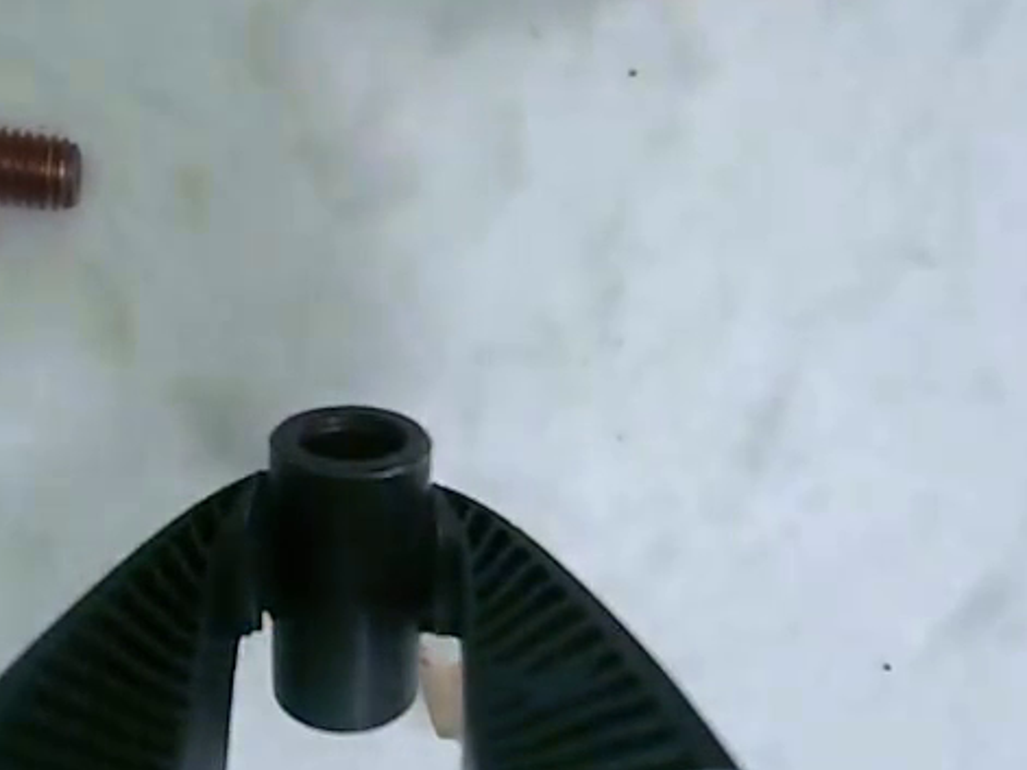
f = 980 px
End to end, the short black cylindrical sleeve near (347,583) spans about 4.2 centimetres.
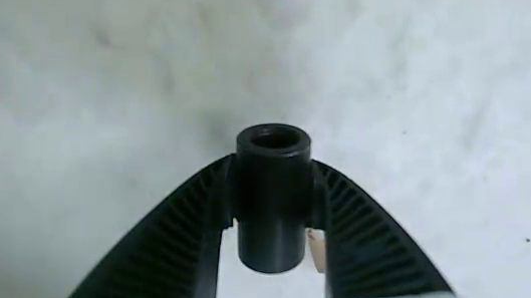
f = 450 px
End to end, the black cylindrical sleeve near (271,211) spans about 4.2 centimetres.
